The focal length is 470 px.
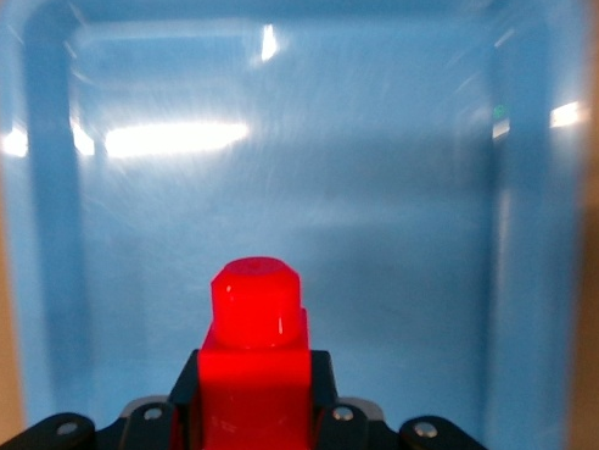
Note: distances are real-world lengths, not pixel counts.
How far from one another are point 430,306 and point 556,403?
74mm

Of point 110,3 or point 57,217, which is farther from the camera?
point 57,217

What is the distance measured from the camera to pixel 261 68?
235mm

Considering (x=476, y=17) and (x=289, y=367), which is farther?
(x=476, y=17)

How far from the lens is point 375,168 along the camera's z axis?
24.3 centimetres

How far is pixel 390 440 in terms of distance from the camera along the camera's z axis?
11.7 centimetres

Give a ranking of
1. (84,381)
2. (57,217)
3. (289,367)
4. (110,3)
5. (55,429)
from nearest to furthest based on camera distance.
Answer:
(55,429), (289,367), (110,3), (57,217), (84,381)

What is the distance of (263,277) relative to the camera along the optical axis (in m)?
0.132

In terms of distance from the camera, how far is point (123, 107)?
0.236 meters

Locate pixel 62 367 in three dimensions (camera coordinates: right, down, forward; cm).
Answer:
(-12.2, 7.3, 23.9)

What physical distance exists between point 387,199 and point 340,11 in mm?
95

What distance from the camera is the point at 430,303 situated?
255 mm

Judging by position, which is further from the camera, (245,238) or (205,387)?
(245,238)

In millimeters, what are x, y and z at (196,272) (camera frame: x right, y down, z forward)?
(-55, 25, 251)

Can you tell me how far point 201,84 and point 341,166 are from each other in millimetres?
82

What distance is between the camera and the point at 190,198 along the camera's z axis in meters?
0.244

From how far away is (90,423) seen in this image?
0.366 feet

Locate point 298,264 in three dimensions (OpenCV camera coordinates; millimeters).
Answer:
(0, 21, 251)

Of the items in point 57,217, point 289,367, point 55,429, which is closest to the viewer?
point 55,429

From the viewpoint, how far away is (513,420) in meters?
0.249

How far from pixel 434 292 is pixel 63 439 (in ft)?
0.640

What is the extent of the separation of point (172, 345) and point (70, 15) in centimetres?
17.4

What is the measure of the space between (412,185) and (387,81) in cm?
5.4
